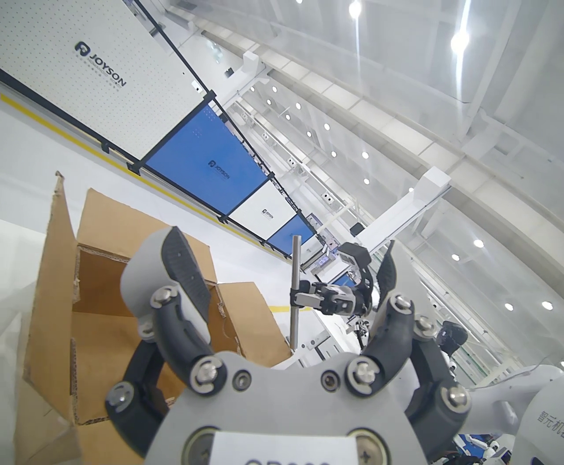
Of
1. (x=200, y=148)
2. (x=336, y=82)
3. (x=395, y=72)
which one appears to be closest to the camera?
(x=200, y=148)

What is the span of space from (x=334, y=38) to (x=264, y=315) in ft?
25.768

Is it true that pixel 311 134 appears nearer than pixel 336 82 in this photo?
No

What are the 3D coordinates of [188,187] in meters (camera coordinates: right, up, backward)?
(-1.302, 0.591, -2.748)

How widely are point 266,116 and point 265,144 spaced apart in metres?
1.478

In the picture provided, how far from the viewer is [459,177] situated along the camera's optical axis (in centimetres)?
553.7

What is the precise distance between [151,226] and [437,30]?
651.8 centimetres

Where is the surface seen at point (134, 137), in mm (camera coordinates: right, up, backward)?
(-1520, 942, -2013)

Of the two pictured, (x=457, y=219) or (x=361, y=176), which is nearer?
(x=457, y=219)

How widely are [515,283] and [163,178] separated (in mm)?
8894

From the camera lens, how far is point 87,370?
0.316 metres

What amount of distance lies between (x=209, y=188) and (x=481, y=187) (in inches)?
265.11

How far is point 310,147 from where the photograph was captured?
322.91 inches

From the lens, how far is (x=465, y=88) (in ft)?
14.600

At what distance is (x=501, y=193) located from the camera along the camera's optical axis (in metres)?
5.181

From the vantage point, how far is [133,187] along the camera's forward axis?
78.13 inches

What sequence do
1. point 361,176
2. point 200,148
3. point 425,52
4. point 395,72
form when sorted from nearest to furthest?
1. point 200,148
2. point 425,52
3. point 395,72
4. point 361,176

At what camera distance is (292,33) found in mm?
6504

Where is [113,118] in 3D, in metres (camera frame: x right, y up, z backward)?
(-1.581, 1.035, -1.806)

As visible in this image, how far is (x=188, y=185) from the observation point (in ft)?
8.932

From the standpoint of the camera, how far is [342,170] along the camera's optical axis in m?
8.199

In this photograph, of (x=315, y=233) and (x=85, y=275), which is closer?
(x=85, y=275)

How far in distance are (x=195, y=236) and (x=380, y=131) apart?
20.301ft
